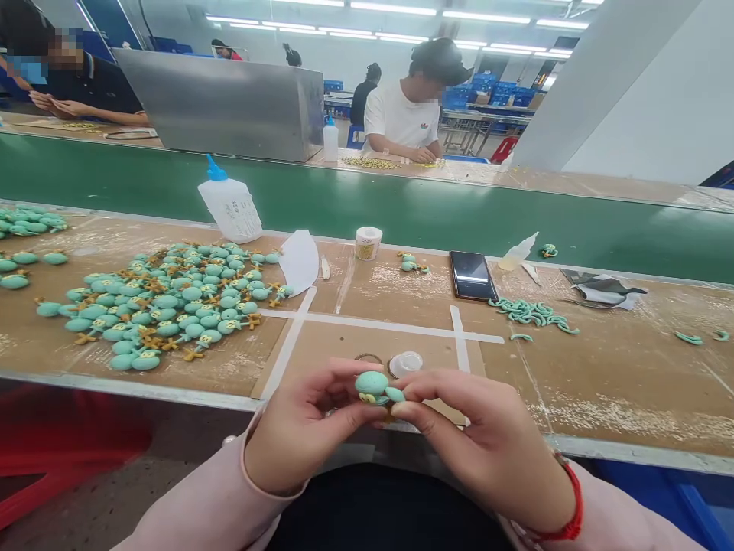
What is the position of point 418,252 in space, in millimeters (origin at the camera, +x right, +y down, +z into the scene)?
(111, -67, 523)

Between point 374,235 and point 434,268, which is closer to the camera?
point 374,235

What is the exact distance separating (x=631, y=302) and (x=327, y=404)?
625 millimetres

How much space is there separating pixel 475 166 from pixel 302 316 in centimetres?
130.3

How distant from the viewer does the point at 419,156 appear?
1150 mm

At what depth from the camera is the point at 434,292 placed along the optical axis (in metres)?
0.448

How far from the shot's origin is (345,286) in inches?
17.37

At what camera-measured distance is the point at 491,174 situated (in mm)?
1110

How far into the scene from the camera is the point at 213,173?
0.400 metres

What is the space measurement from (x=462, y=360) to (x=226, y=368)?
320 mm

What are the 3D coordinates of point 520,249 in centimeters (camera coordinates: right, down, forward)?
(30.8, -7.1, 48.6)

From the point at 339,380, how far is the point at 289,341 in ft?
0.589

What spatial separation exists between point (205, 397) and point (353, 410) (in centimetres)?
21.6

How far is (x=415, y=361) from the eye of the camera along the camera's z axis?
0.969 feet

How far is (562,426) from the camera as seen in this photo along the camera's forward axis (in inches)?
11.52

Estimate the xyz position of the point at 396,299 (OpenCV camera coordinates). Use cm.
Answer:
(5.2, 5.5, 42.7)

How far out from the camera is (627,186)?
1.256m

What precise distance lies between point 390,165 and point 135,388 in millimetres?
1172

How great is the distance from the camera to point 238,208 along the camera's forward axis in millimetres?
446
